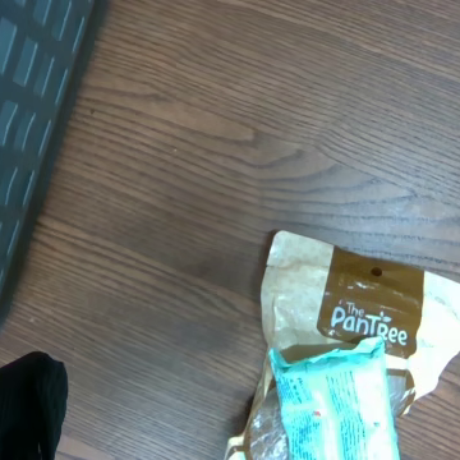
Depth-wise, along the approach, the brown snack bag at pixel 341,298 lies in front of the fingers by 16.5 centimeters.
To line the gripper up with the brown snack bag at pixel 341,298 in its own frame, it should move 5.7 centimeters to the right and 9.5 centimeters down.
